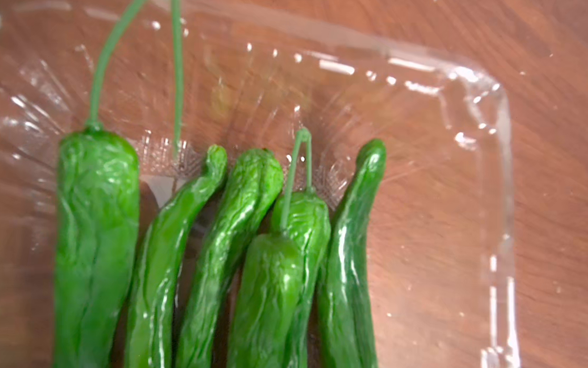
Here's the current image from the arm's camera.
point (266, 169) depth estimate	122 mm
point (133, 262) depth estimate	108 mm
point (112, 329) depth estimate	102 mm
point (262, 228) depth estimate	120 mm
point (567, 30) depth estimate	207 mm
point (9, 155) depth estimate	108 mm
